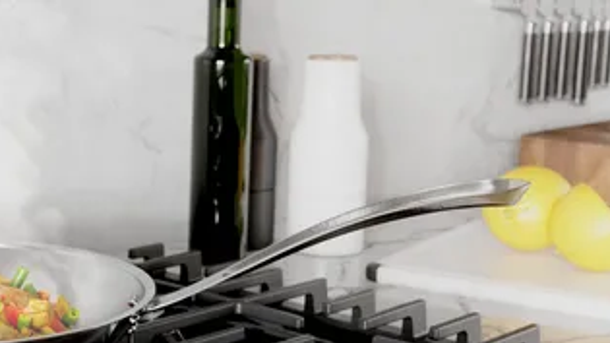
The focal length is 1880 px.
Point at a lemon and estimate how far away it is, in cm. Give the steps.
Position in the image: (527, 210)
Edges: (506, 243), (552, 171)
Size in pixels = √((552 - 506)² + (243 - 171)²) = 85 px
Actual size ≈ 7.4 cm
Distance from the camera = focal length · actual size / size in pixels = 1880 · 7.4 / 85 = 163.7 cm
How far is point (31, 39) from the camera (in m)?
1.49
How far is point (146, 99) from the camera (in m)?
1.61
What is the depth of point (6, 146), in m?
1.50
